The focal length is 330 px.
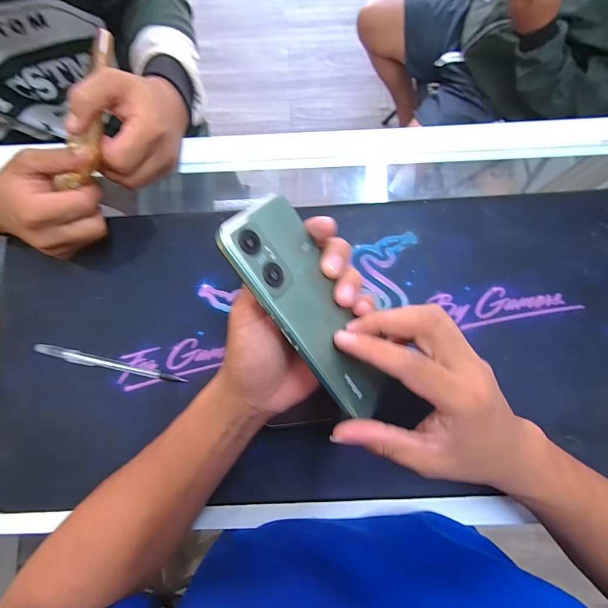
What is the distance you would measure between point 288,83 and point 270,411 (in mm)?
1637

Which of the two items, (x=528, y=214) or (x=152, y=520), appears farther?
(x=528, y=214)

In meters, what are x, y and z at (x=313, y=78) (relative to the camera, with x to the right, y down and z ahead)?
(0.041, -1.006, 1.473)

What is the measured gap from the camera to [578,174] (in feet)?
1.426

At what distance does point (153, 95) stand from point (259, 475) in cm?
37.1

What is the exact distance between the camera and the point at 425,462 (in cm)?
21.4

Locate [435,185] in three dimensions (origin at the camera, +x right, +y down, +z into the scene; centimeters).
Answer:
(21.4, -19.3, 53.8)

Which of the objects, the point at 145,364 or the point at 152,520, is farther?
the point at 145,364

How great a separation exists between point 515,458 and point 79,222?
40.0cm

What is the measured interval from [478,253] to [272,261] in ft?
0.801

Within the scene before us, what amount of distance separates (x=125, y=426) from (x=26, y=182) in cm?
23.6

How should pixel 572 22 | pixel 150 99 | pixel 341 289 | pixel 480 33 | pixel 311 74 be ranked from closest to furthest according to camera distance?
1. pixel 341 289
2. pixel 150 99
3. pixel 572 22
4. pixel 480 33
5. pixel 311 74

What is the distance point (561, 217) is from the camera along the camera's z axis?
0.338 metres

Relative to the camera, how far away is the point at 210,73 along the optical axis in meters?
1.461

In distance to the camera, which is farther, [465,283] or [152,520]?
[465,283]

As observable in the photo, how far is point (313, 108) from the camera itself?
1.491 m

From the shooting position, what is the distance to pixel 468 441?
0.686 ft

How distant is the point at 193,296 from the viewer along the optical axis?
0.344 meters

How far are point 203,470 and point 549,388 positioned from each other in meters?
0.328

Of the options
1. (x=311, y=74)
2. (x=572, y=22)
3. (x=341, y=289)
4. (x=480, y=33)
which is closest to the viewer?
(x=341, y=289)

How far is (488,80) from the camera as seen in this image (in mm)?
874

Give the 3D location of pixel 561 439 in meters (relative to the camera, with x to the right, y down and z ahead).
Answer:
(0.247, 0.130, 0.316)

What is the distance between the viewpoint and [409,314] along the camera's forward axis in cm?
22.0
